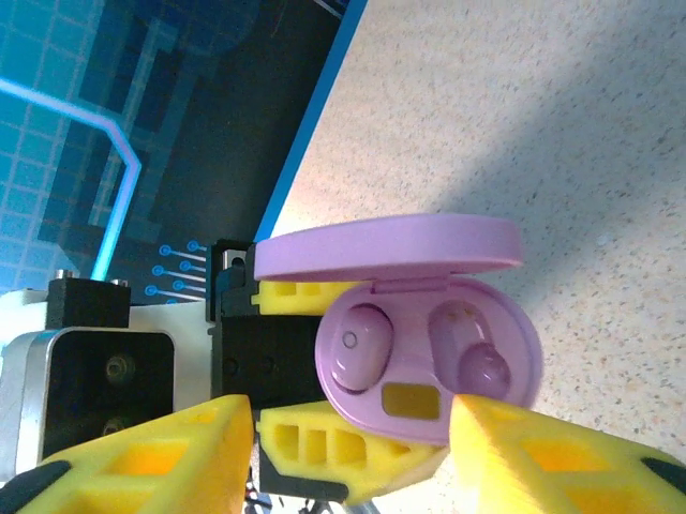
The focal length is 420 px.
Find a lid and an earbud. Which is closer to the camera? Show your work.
Lid: pixel (418, 245), depth ≈ 7.2 cm
Earbud: pixel (360, 352), depth ≈ 10.9 cm
Depths: 7.2 < 10.9
Closer to the camera: lid
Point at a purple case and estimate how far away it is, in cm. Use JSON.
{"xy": [422, 334], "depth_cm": 10.2}
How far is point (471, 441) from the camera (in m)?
0.08
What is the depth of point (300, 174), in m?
0.64
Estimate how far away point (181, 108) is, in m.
0.60
